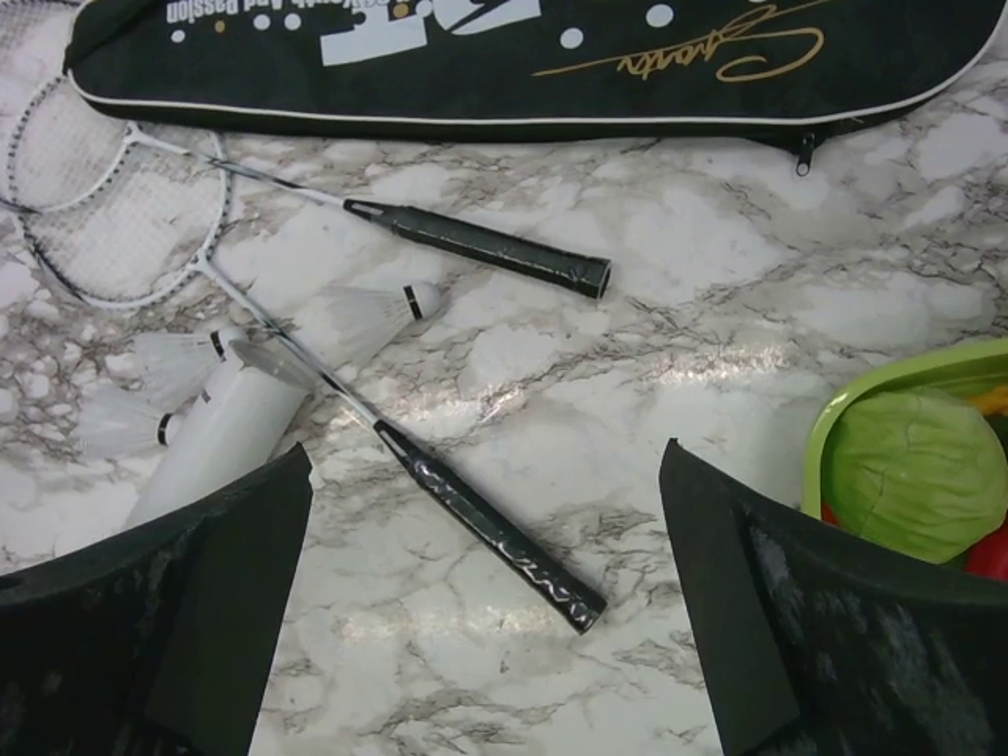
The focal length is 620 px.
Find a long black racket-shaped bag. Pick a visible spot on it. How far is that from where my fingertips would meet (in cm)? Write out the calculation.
Where the fingertips would meet: pixel (482, 463), depth ≈ 14.9 cm
Long black racket-shaped bag: pixel (520, 63), depth ≈ 45.2 cm
Forward = object depth - fingertip depth = 45.2 - 14.9 = 30.3 cm
Right of the fingertips ≈ 1.5 cm
Down from the fingertips ≈ -25.3 cm
Total distance = √(forward² + right² + down²) = √(30.3² + 1.5² + (-25.3)²) = 39.5 cm
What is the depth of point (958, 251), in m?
0.40
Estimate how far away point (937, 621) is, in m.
0.05
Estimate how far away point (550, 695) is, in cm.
43.7
